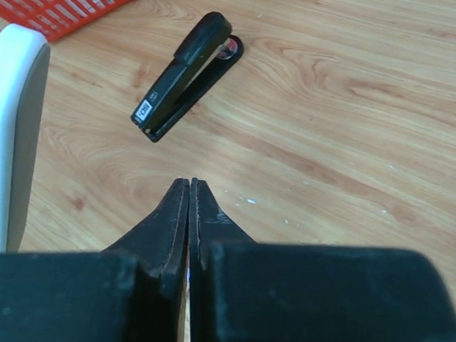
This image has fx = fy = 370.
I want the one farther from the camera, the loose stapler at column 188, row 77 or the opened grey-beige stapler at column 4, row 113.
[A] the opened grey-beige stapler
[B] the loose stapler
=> B
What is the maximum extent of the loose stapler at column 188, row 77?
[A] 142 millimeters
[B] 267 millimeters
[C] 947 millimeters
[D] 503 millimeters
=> A
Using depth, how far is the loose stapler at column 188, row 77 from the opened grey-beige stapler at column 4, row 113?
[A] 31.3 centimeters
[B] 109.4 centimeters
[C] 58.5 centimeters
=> A
